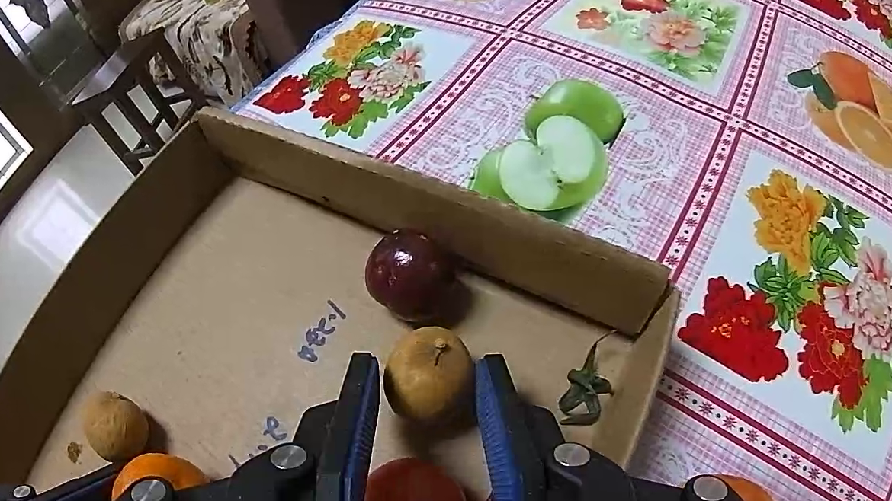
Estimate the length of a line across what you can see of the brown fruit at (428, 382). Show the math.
Actual span ≈ 2.7 cm
Endpoints: (428, 326), (428, 428)
Span in the image = 428 - 326 = 102 px
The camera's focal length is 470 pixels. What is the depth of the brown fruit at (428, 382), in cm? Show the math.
Depth = focal length * actual span / span in the image = 470 * 2.7 / 102 = 12.4 cm
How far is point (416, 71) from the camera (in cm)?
23.2
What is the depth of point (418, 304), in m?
0.143
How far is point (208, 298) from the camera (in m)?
0.177
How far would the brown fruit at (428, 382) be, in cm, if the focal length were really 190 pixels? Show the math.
Depth = focal length * actual span / span in the image = 190 * 2.7 / 102 = 5.0 cm
